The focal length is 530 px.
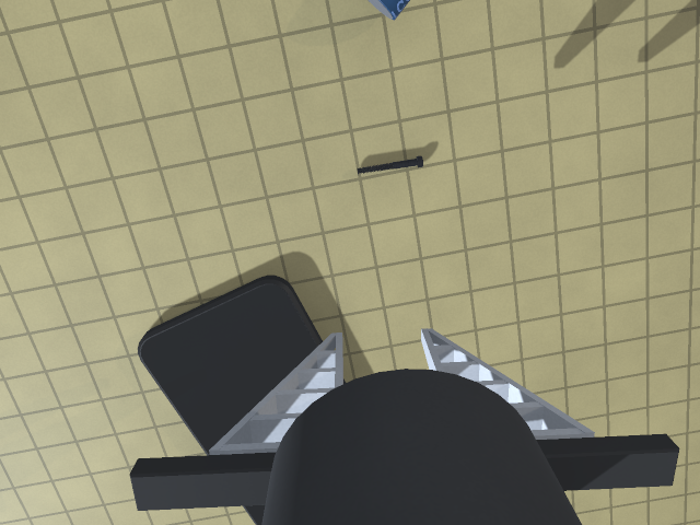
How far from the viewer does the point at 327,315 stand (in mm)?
241

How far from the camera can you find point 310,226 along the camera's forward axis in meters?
0.227

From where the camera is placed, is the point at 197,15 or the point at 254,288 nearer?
the point at 197,15

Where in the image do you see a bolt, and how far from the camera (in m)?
(393, 165), 0.216 m

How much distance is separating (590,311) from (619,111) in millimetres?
89

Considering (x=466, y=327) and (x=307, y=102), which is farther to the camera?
(x=466, y=327)

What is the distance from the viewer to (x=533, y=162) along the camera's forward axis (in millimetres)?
221

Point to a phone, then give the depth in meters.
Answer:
(229,357), 0.237 meters

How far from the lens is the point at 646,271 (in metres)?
0.239

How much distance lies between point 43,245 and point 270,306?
10.0 cm

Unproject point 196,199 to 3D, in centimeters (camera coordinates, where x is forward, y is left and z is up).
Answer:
(22.2, 6.4, 2.6)

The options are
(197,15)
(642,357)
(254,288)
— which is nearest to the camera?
(197,15)

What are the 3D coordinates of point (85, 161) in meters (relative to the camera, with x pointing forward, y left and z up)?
(0.215, 0.107, 0.041)

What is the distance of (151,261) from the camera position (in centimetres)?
23.0

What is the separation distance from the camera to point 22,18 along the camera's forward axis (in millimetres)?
197

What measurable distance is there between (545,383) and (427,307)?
72 mm

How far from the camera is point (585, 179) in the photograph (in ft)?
0.736

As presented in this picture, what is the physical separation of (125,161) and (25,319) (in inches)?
3.47

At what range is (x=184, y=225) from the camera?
22.5 centimetres
